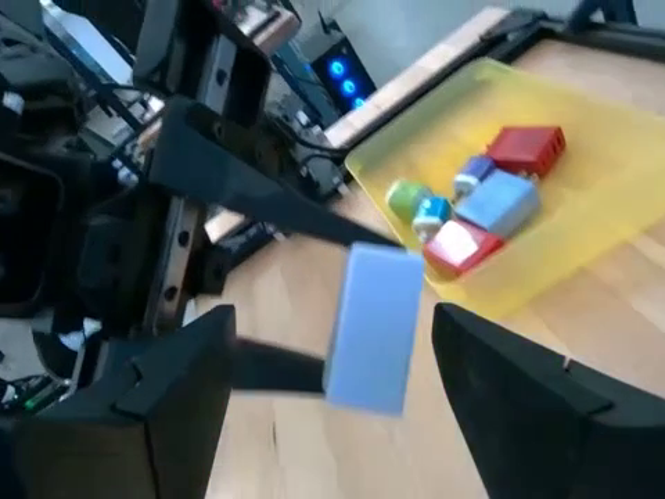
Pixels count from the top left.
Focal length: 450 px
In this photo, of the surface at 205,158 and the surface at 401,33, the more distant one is the surface at 401,33.
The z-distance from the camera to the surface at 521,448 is 76 mm.
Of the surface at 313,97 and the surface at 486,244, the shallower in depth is the surface at 486,244.
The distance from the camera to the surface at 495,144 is 448 mm.
